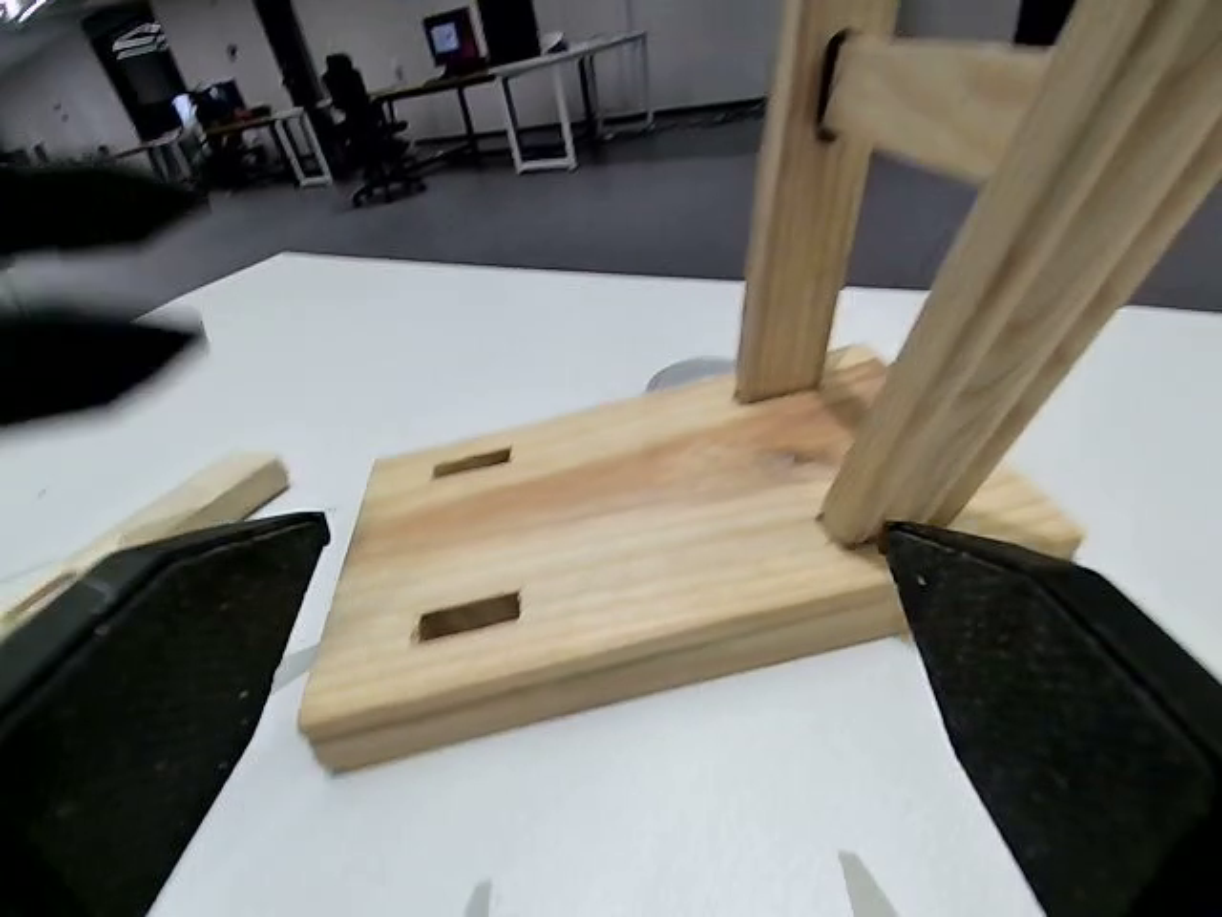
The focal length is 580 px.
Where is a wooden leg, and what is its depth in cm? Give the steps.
Location: (812, 180)
Opposite edges: (757, 189), (859, 207)
Size in the image = √((859 − 757)² + (207 − 189)²) = 104 px
Actual size ≈ 3.6 cm
Depth = focal length × actual size ÷ size in the image = 580 × 3.6 ÷ 104 = 20.1 cm
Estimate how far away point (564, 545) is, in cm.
20.4
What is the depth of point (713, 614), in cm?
16.9
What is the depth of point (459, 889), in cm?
14.9
